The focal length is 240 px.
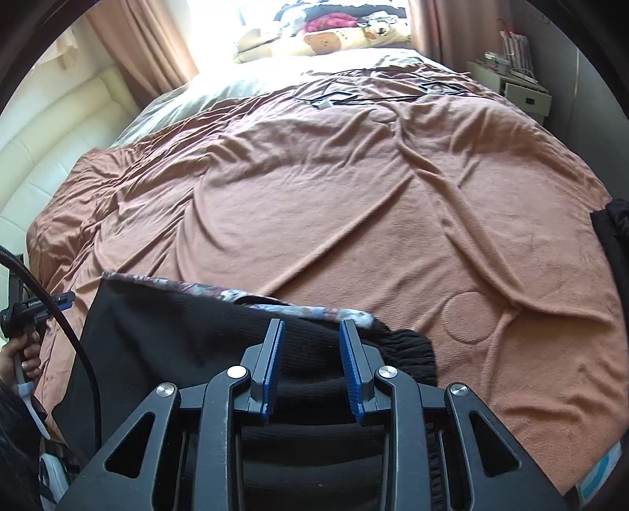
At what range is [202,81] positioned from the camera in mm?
714

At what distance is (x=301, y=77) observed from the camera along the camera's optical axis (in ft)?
1.96

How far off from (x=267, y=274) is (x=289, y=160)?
18.8 cm

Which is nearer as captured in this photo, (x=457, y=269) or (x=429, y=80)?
(x=457, y=269)

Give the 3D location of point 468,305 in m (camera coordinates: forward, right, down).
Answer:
(0.172, 0.128, 0.032)

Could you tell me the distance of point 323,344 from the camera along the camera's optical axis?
5.94 inches

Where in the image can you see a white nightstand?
(518, 88)

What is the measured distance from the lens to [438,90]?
0.35 metres

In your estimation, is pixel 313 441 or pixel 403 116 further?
pixel 403 116

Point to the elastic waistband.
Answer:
(409, 353)

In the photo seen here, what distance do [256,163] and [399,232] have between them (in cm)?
25.4

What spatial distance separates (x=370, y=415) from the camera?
6.5 centimetres

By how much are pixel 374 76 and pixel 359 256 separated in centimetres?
50.8

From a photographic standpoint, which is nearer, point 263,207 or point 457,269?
point 457,269

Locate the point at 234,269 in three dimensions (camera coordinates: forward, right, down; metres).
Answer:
(0.264, -0.086, 0.004)

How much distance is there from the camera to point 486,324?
0.16 metres

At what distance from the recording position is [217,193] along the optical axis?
35.6 centimetres

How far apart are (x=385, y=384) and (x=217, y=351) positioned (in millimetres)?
138

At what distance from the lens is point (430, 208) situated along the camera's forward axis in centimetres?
23.4
